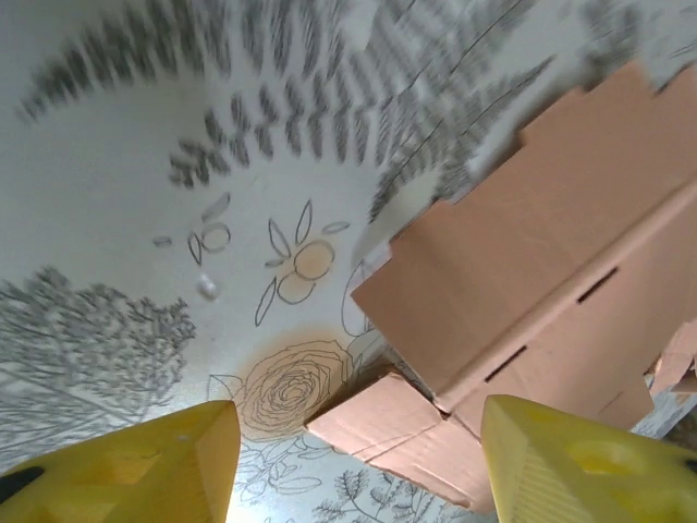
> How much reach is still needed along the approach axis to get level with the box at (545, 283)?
Approximately 3.3 cm.
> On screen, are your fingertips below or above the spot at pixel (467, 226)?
Below.
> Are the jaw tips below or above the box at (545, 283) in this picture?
Below.
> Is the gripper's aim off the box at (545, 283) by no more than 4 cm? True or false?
false
